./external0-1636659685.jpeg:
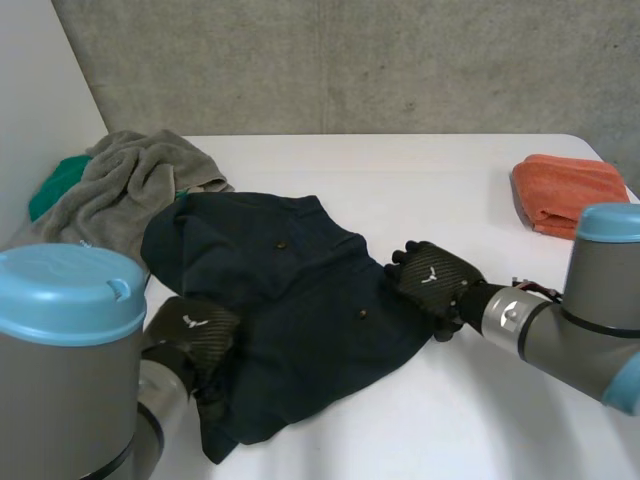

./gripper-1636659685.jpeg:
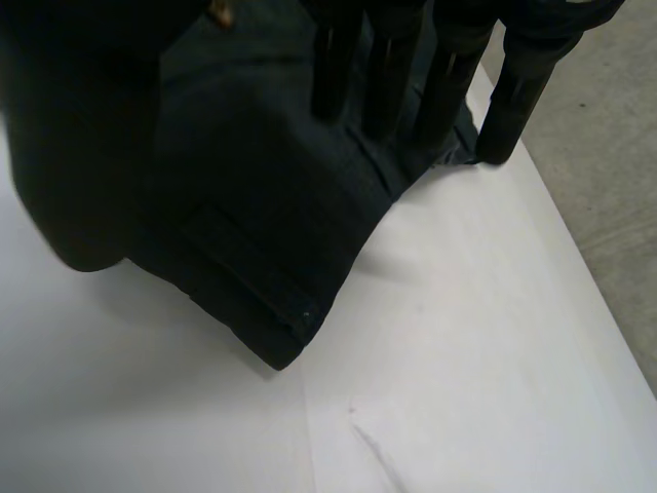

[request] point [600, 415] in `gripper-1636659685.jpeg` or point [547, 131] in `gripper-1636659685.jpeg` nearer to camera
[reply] point [600, 415] in `gripper-1636659685.jpeg`
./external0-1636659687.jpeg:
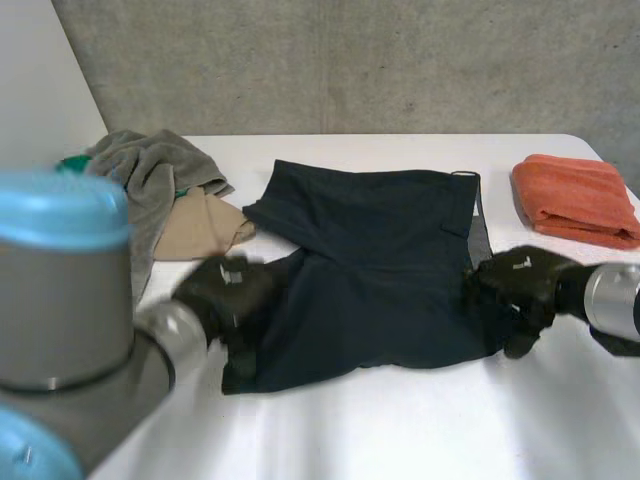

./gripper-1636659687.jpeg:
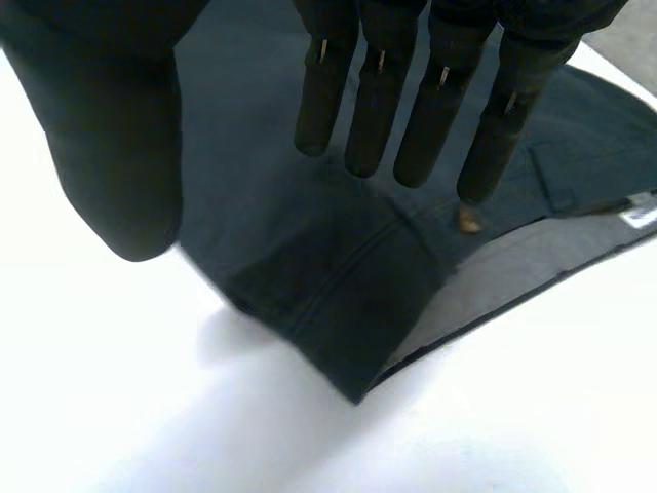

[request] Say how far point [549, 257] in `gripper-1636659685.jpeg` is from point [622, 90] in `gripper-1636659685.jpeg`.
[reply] My estimate is 13.1 inches.
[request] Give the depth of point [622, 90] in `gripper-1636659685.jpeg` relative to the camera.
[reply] Maybe 23.1 inches.
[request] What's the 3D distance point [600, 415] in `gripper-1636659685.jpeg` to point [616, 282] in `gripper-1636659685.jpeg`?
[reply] ~11.2 inches
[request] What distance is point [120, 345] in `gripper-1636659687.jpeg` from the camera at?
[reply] It's 9.4 inches away.
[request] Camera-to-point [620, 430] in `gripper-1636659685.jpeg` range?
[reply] Estimated at 13.7 inches.
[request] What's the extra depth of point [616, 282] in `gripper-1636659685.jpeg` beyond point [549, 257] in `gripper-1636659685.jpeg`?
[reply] I'd say 3.6 inches.
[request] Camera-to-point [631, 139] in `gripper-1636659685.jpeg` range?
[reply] It's roughly 22.2 inches from the lens.
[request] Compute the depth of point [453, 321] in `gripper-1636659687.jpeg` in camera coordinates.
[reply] Looks like 10.7 inches.
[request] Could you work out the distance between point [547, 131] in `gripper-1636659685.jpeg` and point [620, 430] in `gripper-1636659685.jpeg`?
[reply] Looks like 18.9 inches.
